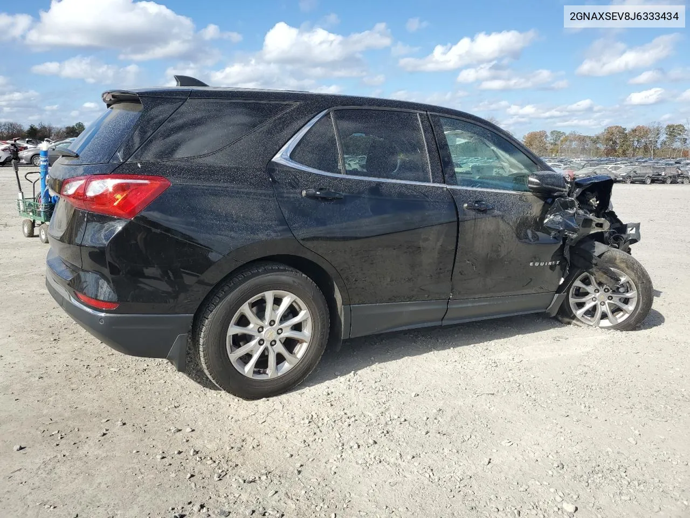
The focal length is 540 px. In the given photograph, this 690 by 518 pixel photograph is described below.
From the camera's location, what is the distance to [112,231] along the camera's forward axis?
292 cm

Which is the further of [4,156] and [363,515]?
[4,156]

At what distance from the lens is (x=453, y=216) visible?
3902 millimetres

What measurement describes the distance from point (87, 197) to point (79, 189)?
3.6 inches

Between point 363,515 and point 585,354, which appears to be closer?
point 363,515

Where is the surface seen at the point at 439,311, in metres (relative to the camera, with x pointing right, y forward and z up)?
(0.70, 4.05, -0.39)

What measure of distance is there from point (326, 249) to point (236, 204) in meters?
0.64

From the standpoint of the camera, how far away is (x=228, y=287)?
3.20 meters

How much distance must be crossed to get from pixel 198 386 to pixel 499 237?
2435 mm

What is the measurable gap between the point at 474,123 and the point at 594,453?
2.53 m

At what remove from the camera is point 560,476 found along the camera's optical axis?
2.74 meters

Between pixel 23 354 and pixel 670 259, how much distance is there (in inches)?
327

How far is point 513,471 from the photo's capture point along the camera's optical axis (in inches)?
109

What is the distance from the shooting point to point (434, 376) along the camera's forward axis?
384 cm

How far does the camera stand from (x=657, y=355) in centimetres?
433

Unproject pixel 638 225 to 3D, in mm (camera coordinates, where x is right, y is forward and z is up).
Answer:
(2890, 5363, 332)

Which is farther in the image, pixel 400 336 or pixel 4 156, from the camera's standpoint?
pixel 4 156

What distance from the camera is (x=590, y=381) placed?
3.83 meters

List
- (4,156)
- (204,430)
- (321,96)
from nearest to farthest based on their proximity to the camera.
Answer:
(204,430) → (321,96) → (4,156)

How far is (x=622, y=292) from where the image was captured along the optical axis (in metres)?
4.79

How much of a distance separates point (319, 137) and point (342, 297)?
41.5 inches

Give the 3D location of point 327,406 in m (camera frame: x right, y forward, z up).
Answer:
(-0.11, 3.38, -0.92)

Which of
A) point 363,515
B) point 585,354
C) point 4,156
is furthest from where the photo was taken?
point 4,156
